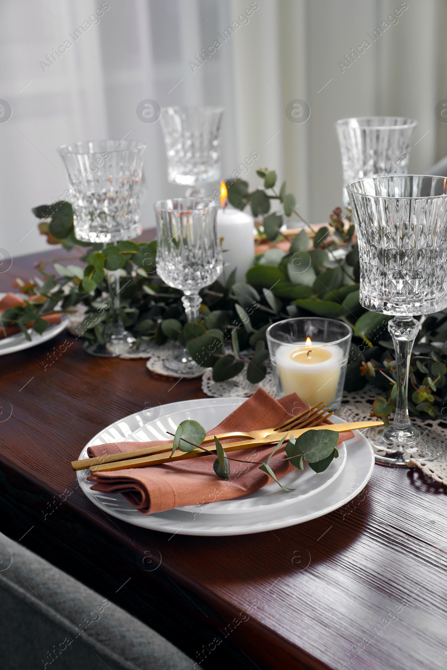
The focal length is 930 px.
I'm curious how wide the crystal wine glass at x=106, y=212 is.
3.0 in.
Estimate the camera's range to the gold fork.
31.4 in.
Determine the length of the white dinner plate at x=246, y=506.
8.6 in.
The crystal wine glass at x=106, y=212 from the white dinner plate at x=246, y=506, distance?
19.2 in.
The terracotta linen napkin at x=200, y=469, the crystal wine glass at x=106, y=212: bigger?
The crystal wine glass.
